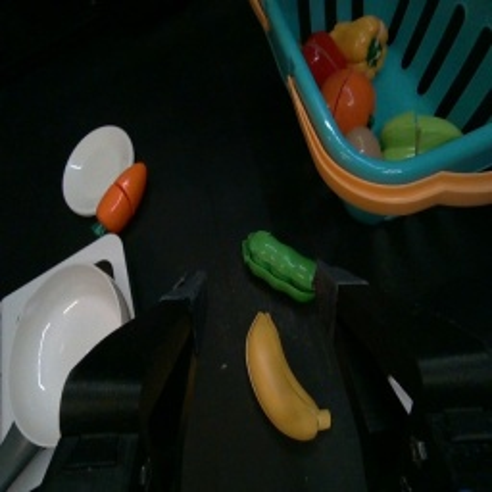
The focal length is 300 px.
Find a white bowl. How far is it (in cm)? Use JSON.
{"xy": [77, 306], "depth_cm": 29.9}
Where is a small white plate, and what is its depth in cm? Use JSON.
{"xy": [102, 154], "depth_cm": 43.5}
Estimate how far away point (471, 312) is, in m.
0.265
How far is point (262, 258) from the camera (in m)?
0.301
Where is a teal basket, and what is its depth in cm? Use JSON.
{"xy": [412, 77], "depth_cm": 35.6}
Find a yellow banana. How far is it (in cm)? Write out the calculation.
Pixel: (287, 406)
Edge pixels: (255, 394), (291, 372)
Size in the image = √((291 − 255)² + (394 − 372)²) = 42 px
Actual size ≈ 3.5 cm
Distance from the camera = focal length × actual size ÷ size in the image = 300 × 3.5 ÷ 42 = 25.0 cm
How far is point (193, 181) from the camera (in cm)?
38.8
